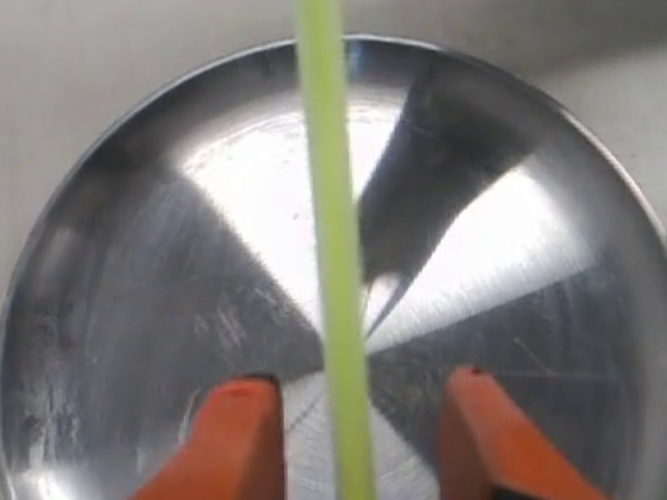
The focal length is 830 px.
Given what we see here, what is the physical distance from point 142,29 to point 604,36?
193mm

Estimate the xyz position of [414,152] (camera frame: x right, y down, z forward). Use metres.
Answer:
(0.033, -0.039, 0.335)

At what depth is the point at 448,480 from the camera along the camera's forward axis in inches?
4.36

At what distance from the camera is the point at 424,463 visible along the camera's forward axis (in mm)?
321

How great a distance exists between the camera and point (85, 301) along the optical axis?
0.338 m

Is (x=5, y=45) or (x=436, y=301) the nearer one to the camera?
(x=436, y=301)

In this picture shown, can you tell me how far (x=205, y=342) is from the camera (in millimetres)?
333

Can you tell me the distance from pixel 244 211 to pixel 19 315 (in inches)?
3.74

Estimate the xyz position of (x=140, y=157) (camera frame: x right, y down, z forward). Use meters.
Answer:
(-0.078, -0.037, 0.338)

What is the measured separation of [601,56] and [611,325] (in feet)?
0.356

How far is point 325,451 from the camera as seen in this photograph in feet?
1.061

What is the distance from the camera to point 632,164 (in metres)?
0.329

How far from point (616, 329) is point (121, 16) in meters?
0.239

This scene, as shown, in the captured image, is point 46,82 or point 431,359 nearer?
point 431,359

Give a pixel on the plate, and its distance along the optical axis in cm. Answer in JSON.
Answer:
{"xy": [148, 295], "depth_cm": 33.7}

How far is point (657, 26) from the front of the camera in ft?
1.101

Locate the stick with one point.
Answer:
[329, 176]

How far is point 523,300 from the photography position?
1.066 feet
